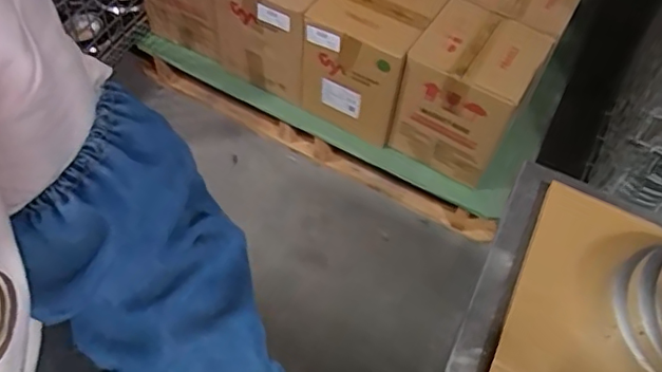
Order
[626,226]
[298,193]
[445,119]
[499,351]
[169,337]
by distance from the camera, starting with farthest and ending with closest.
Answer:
[298,193] > [445,119] > [626,226] > [499,351] > [169,337]

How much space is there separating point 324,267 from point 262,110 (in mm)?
403

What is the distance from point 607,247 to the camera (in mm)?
496

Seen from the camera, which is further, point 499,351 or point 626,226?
point 626,226

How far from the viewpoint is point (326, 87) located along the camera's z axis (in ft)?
4.02

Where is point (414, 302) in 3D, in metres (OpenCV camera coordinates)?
(0.172, 0.240, 1.209)

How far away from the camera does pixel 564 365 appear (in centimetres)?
44.1

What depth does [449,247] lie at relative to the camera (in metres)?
1.28

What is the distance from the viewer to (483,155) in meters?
1.17

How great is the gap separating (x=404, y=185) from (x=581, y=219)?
82.1 cm

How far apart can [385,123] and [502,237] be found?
728 millimetres

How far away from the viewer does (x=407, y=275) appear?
1.25 meters

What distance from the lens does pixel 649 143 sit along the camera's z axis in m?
1.06

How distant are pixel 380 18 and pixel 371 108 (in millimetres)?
183

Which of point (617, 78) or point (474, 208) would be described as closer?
point (474, 208)

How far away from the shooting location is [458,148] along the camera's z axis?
3.877 ft

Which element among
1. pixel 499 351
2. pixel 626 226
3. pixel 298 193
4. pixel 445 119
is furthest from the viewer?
pixel 298 193

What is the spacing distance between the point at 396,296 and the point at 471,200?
0.26 meters

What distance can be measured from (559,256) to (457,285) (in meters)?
0.75

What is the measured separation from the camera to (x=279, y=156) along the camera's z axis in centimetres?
138.3

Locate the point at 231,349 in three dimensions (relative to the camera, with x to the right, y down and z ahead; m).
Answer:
(-0.056, 0.092, 0.336)

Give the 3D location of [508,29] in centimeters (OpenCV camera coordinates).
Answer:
(35.5, -31.4, 115.9)

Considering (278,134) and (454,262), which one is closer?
(454,262)
